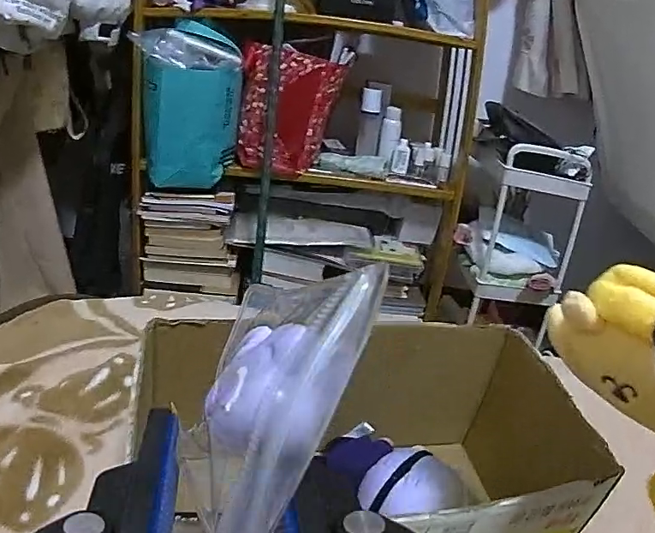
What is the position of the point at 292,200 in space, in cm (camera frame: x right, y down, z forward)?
(-7.5, -14.3, 114.7)

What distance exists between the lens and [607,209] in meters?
1.397

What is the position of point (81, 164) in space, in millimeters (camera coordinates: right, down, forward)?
(-531, -230, 1057)

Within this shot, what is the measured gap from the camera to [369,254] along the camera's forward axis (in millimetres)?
1181

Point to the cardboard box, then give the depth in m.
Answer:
(513,407), 0.340 m

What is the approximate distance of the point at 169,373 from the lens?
303 mm

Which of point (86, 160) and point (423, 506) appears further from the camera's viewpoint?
point (86, 160)

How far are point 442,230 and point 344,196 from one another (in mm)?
232

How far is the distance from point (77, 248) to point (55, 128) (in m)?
0.272

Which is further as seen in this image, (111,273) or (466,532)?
(111,273)

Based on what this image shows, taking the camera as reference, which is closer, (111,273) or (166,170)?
(166,170)

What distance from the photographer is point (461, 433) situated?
0.389 meters

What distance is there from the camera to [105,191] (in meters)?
1.083

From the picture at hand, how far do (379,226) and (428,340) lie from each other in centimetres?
89.0

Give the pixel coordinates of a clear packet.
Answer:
(290, 416)

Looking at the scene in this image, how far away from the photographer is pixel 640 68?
0.879 meters

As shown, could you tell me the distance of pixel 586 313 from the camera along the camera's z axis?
174 millimetres

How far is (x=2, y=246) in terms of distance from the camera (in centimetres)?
94.0

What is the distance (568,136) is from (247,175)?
84.1cm
